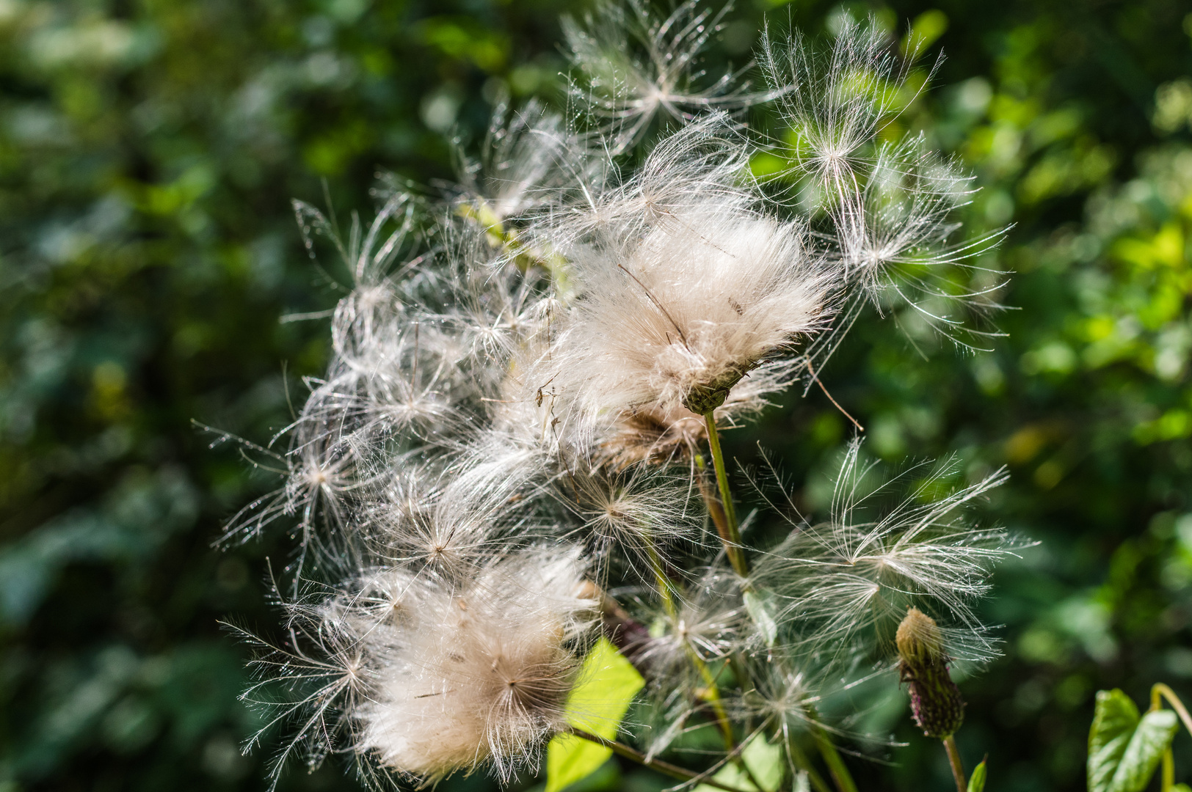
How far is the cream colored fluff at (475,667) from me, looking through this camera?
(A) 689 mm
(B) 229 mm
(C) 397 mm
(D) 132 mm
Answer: (D) 132 mm
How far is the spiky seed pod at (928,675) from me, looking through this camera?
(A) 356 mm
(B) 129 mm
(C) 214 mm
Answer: (B) 129 mm
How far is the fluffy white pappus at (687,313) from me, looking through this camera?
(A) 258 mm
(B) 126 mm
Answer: (B) 126 mm
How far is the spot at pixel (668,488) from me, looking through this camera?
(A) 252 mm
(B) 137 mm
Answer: (B) 137 mm
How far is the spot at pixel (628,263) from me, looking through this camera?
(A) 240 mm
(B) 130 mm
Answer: (B) 130 mm
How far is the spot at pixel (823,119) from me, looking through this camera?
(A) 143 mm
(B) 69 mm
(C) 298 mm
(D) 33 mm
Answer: (A) 143 mm
